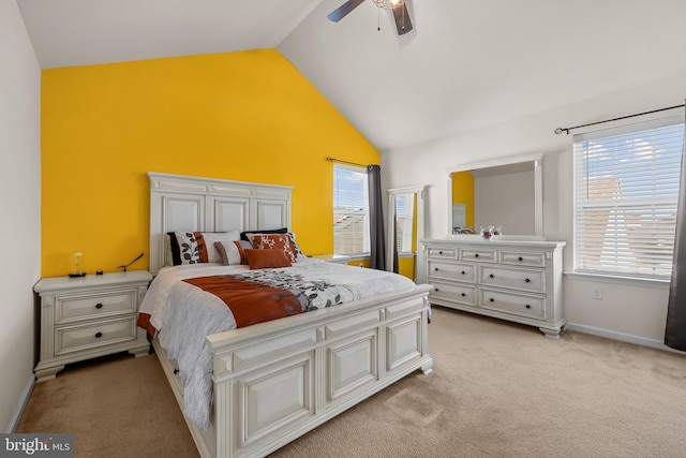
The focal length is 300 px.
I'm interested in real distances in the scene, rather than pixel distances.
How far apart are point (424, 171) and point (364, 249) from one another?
1.55 metres

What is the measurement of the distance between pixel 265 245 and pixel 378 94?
2.53 metres

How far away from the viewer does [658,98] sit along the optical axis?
9.07 feet

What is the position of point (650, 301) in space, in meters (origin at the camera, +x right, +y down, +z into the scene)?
(2.85, 0.68, 2.83)

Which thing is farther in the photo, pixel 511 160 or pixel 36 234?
pixel 511 160

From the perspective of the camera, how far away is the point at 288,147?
413 centimetres

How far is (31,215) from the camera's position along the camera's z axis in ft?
7.34

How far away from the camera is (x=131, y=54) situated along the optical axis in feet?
9.34

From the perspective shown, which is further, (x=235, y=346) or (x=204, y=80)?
(x=204, y=80)

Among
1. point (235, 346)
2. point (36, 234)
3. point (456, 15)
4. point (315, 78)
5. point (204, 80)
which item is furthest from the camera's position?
point (315, 78)

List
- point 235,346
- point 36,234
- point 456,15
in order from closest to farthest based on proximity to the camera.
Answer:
point 235,346 → point 36,234 → point 456,15

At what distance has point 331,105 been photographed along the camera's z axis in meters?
4.65

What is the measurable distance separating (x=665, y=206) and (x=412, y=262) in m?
2.86

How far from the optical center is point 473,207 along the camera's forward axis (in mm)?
4047

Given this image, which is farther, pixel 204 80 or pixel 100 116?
pixel 204 80

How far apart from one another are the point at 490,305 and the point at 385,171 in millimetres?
2684

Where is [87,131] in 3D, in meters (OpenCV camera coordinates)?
(-2.29, -0.88, 2.74)

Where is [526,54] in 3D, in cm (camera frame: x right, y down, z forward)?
(177, -168, 293)

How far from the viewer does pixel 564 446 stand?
156 cm

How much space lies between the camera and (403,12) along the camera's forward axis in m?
2.44

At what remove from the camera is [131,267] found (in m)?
2.96

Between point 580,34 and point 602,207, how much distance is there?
1.66 m

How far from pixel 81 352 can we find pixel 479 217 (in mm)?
4297
